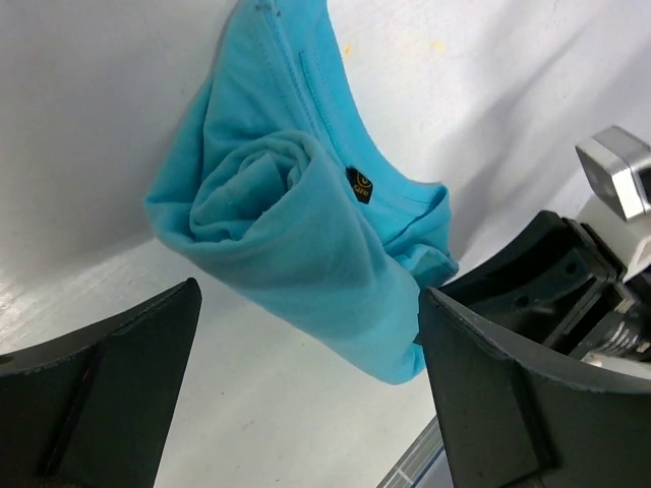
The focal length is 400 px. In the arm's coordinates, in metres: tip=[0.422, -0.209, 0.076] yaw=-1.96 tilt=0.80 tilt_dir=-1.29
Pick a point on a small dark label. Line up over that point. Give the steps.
Small dark label: pixel (362, 187)
Going straight down, the gripper lands at: (303, 290)
Error right in the picture ≈ 0.079 m
Error up in the picture ≈ 0.015 m
Picture right, in the arm's axes = (cos(yaw), sin(yaw)) = (cos(-1.96), sin(-1.96)) = (-0.379, -0.925)
Picture up, in the arm's axes = (-sin(yaw), cos(yaw)) = (0.925, -0.379)
Move = error right * picture right + error up * picture up = 0.079 * (-0.379, -0.925) + 0.015 * (0.925, -0.379) = (-0.016, -0.079) m
New position = tip + move = (0.422, -0.209) + (-0.016, -0.079) = (0.406, -0.288) m
Distance to move = sqrt((-0.016)^2 + (-0.079)^2) = 0.081 m
Lined up to begin with (within 0.02 m)? 0.081 >= 0.02, so no
